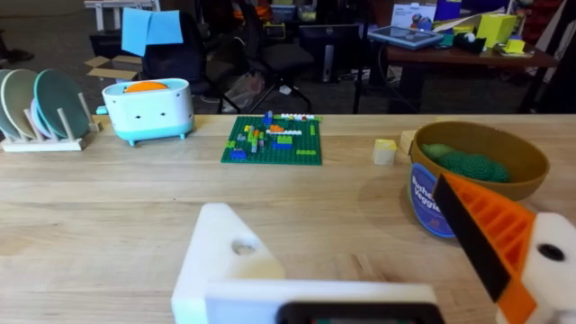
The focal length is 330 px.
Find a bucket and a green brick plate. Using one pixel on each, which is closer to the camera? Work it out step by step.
Bucket: pixel (532, 162), depth ≈ 37.3 cm
Green brick plate: pixel (273, 139), depth ≈ 57.3 cm
Compare the depths: 37.3 < 57.3
Answer: bucket
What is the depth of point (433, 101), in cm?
267.2
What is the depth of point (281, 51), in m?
2.434
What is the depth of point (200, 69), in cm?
182.2
